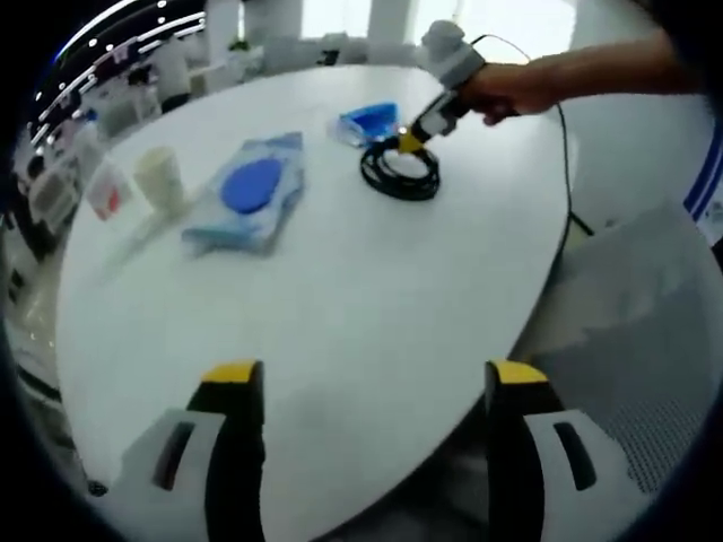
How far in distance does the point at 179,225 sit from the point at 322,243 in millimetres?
192

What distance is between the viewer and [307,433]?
0.429ft

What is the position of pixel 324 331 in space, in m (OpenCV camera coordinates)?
(-0.035, 0.049, 0.177)

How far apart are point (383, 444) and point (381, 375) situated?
0.172ft

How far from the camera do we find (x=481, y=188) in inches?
12.62

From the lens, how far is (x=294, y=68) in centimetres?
160.1

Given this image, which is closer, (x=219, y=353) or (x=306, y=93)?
(x=219, y=353)

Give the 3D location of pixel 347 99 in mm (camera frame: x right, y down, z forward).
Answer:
(-60, -432, 511)

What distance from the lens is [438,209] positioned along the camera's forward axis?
0.274m

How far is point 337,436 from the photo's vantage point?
132 mm

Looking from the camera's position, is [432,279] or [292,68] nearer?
[432,279]

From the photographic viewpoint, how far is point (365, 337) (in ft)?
0.584

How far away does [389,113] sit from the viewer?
1.237ft

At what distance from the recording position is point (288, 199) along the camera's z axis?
0.823 ft

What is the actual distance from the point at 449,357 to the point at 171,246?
30.7 centimetres

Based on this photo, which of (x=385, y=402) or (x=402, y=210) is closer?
(x=385, y=402)

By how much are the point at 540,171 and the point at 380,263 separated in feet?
1.577
